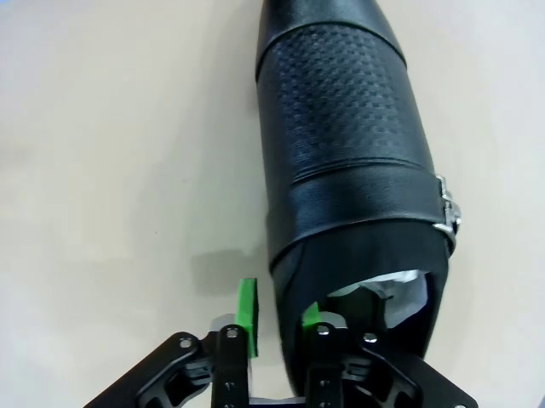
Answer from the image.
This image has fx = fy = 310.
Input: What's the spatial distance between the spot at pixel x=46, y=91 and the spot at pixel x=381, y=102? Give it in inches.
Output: Around 8.3 in.
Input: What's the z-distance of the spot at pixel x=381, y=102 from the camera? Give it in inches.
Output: Around 4.6 in.
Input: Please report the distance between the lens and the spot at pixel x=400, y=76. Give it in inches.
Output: Around 5.0 in.
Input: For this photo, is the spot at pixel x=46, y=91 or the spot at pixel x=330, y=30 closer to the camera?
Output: The spot at pixel x=330, y=30.
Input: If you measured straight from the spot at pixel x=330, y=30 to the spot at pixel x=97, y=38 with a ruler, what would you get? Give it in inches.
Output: Around 5.9 in.
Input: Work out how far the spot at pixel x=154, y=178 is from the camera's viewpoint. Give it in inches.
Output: Around 7.1 in.
